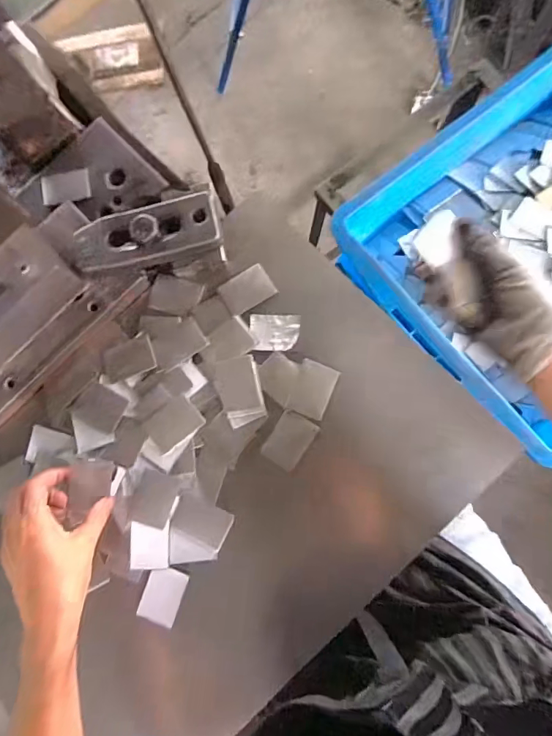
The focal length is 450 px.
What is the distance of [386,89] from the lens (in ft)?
4.259

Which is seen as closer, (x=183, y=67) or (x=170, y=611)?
(x=170, y=611)

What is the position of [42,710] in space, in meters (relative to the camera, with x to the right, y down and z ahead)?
(-0.156, 0.229, 0.298)

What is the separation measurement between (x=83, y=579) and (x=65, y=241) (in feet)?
0.994

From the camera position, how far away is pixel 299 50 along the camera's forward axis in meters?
1.393

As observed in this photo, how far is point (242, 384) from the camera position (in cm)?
41.1

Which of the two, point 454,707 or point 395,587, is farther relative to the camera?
point 395,587

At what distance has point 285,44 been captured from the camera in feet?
4.599

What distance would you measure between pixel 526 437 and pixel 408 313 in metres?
0.170

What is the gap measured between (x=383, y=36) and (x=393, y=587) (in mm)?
1541

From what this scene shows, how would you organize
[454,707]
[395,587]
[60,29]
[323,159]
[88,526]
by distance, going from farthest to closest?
1. [60,29]
2. [323,159]
3. [395,587]
4. [88,526]
5. [454,707]

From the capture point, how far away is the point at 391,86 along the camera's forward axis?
4.258 feet

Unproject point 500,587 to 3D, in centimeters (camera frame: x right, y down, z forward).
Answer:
(21.4, 20.9, 42.4)

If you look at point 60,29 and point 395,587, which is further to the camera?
point 60,29

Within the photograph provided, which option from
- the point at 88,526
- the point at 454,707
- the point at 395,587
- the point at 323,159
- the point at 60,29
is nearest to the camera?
the point at 454,707

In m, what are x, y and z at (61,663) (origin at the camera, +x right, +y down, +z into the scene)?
(-0.149, 0.205, 0.309)

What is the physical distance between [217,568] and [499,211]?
569 mm

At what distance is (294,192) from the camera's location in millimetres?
1280

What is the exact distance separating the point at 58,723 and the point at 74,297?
0.330m

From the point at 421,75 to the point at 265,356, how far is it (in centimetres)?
128.3

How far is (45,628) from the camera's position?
0.312 metres

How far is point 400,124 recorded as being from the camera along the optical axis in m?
1.258

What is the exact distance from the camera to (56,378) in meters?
0.429
